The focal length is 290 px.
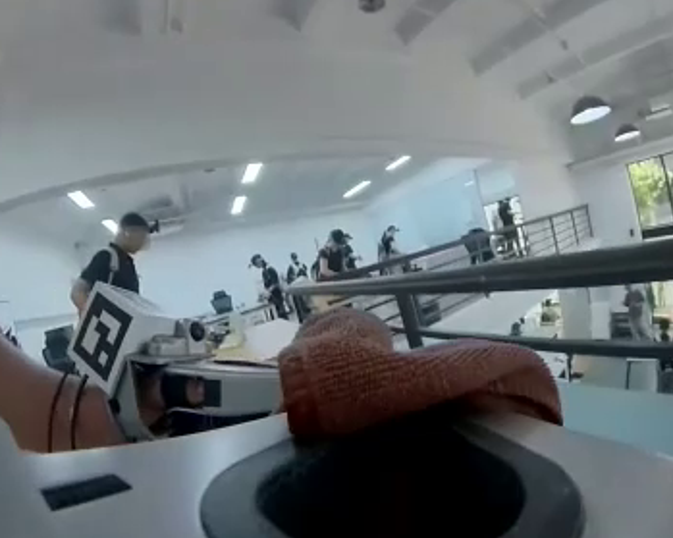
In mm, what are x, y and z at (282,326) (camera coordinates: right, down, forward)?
(-425, 448, 2284)

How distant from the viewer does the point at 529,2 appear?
7.458 feet

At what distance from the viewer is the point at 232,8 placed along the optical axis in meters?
2.130

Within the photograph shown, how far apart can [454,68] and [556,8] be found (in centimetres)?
170.9

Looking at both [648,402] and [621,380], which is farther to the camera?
[621,380]

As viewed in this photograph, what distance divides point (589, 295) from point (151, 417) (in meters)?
8.746

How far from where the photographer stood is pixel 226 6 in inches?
82.07

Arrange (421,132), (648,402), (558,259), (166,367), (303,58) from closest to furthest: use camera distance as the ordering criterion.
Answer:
(166,367)
(648,402)
(558,259)
(303,58)
(421,132)

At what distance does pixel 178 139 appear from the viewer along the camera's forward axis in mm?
2216

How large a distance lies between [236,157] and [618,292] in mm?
8366

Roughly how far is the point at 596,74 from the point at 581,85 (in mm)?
402

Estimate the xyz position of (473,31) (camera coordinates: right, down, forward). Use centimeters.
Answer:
(168.9, -320.2, 291.0)

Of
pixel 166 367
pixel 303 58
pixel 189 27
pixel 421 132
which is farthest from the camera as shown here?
pixel 421 132

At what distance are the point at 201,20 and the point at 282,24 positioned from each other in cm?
84.6

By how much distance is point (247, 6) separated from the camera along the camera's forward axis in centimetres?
218.5

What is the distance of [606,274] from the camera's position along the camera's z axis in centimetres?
44.7

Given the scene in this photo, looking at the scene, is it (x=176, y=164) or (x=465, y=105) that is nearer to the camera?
(x=176, y=164)

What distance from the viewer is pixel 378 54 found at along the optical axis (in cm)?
306.3

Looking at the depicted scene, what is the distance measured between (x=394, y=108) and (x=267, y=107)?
152.9 centimetres

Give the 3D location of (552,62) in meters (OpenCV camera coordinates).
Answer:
(3.388, -3.438, 3.280)

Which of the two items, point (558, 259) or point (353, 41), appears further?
point (353, 41)

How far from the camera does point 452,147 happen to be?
139.44 inches

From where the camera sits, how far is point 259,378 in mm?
196
